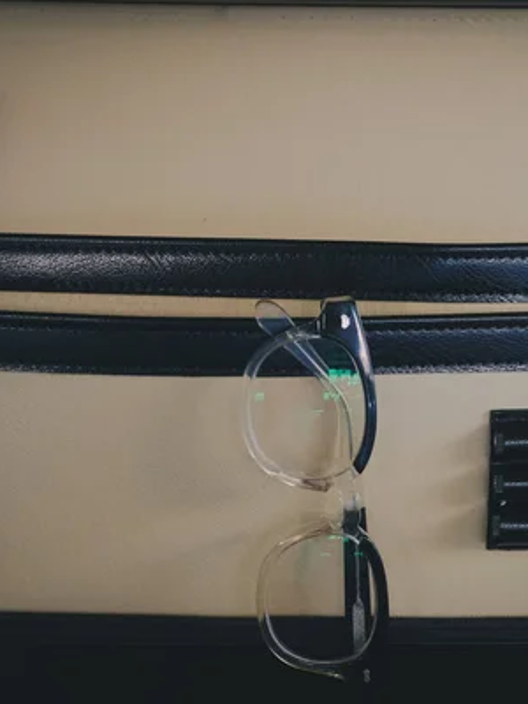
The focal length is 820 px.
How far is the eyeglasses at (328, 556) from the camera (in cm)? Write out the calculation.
Endpoints: (323, 301), (347, 680)
Actual size ≈ 14.4 cm
Apparent size = √((347 - 323)² + (680 - 301)²) = 380 px
Distance from the camera = focal length × actual size / apparent size = 820 × 14.4 / 380 = 31.1 cm
